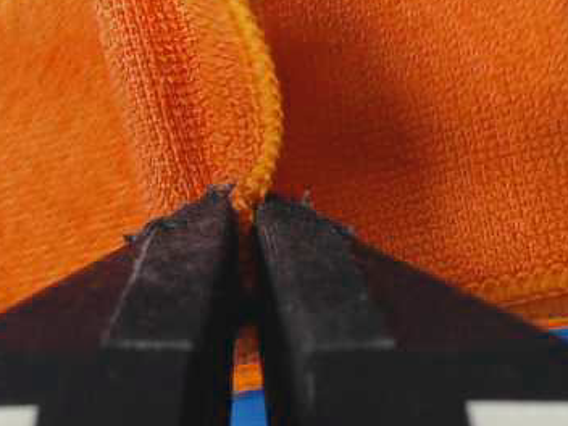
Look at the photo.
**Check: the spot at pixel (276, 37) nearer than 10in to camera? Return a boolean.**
true

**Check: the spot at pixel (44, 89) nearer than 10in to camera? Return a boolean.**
true

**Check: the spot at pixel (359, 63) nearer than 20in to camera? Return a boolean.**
true

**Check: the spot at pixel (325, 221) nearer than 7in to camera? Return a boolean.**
true

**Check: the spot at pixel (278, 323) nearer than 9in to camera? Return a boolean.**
true

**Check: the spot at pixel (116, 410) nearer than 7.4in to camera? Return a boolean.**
true

